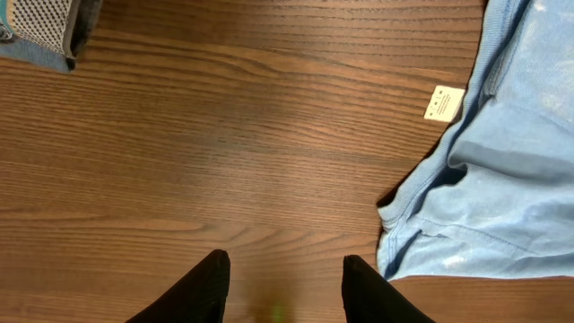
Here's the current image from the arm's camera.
**How far should I advance the hand so its fingertips are level with the small white tag?**
148 mm

**Measure the gap from the fingertips to the blue fabric @ (477,216).**
254 mm

**Left of the end effector or right of it, where's the small white tag?**
right

**In the camera's picture, would you move the gripper up or down to point at the small white tag?**
up

